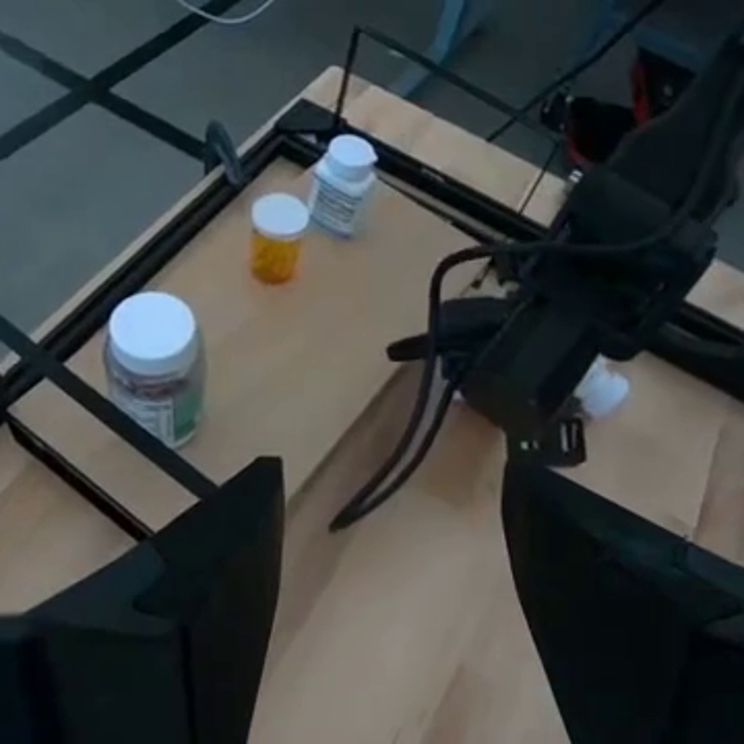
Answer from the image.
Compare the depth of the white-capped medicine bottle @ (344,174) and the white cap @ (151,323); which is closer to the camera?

The white cap is nearer.

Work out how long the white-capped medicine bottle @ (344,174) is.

close to 8.6 centimetres

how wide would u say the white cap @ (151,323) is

I'd say 5.0 centimetres.

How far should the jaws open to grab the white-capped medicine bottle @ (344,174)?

5.0 centimetres

